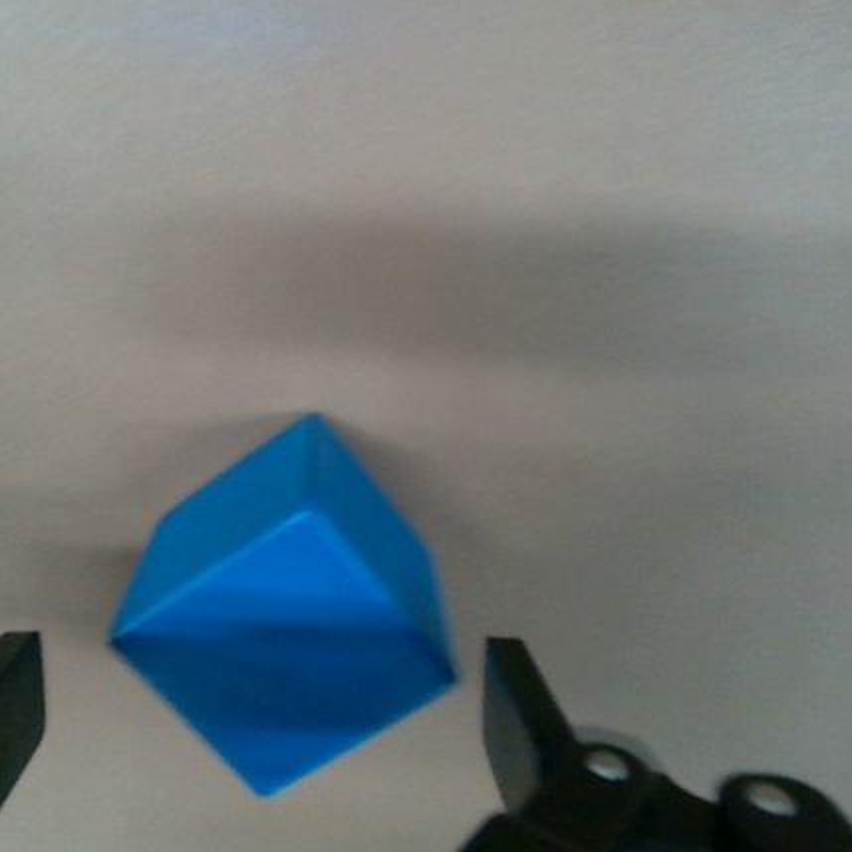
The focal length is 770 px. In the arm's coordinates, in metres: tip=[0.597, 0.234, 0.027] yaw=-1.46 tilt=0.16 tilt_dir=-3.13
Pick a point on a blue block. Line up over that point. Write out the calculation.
Blue block: at (281, 614)
Where the gripper would land: (272, 658)
Error right in the image ≈ 0.003 m
Error up in the image ≈ 0.022 m
Image right, in the arm's axes = (cos(yaw), sin(yaw)) = (cos(-1.46), sin(-1.46)) = (0.111, -0.994)
Image up, in the arm's axes = (-sin(yaw), cos(yaw)) = (0.994, 0.111)
Move = error right × image right + error up × image up = 0.003 × (0.111, -0.994) + 0.022 × (0.994, 0.111) = (0.022, -0.001) m
Target = tip + move = (0.597, 0.234) + (0.022, -0.001) = (0.619, 0.233) m
Distance to move = √(0.022² + (-0.001)²) = 0.022 m
Already lined up (within 0.02 m)? 0.022 ≥ 0.02, so no
